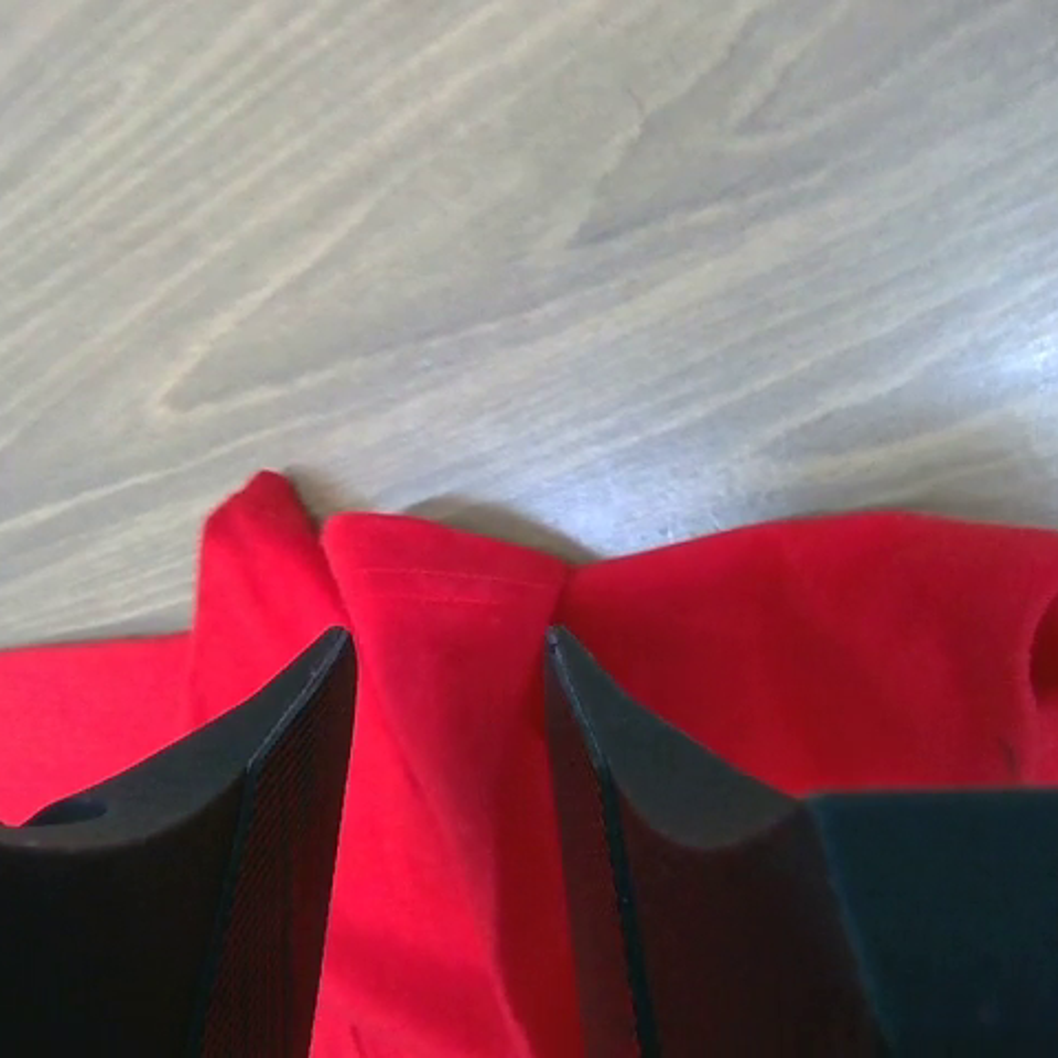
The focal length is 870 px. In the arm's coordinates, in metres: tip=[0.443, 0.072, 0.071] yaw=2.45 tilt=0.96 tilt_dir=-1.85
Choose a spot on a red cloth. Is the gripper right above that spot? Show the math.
Red cloth: at (858, 649)
Spot straight below the gripper: (537, 623)
Offset right in the picture: about 0.063 m
Offset up in the picture: about -0.001 m
Picture right, in the arm's axes = (cos(yaw), sin(yaw)) = (cos(2.45), sin(2.45)) = (-0.770, 0.638)
Picture up, in the arm's axes = (-sin(yaw), cos(yaw)) = (-0.638, -0.770)
Move = offset right * picture right + offset up * picture up = 0.063 * (-0.770, 0.638) + (-0.001) * (-0.638, -0.770) = (-0.048, 0.041) m
Target = tip + move = (0.443, 0.072) + (-0.048, 0.041) = (0.395, 0.113) m
Distance to move = sqrt((-0.048)^2 + 0.041^2) = 0.063 m
Lined up (within 0.02 m)? 0.063 >= 0.02, so no
